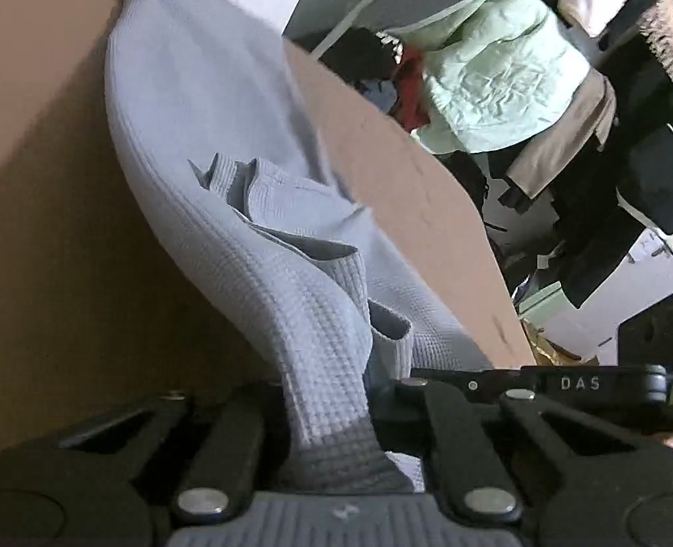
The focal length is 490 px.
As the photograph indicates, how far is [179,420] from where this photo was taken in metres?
0.09

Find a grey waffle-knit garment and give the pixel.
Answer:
[206, 168]

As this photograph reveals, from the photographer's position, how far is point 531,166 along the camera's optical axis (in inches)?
51.20

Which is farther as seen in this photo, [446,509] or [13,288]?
[13,288]

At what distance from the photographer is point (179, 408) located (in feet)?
0.30

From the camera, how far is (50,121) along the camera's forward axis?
1.009 ft

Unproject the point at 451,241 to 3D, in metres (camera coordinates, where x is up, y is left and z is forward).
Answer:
(0.048, -0.172, 0.733)

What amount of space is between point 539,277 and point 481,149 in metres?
0.89

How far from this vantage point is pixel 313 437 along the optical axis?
0.09 meters

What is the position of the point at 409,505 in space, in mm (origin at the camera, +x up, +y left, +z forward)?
(-33, -10, 64)

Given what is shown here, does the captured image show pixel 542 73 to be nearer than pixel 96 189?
No

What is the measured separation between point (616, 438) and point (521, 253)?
1.93 m

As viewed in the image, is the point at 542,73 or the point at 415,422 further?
the point at 542,73

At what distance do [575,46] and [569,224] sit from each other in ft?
2.21

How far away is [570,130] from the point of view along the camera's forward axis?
1.22m

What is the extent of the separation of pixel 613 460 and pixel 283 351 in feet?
0.22

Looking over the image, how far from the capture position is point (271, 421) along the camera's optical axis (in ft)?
0.31

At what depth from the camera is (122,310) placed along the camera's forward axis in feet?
0.89
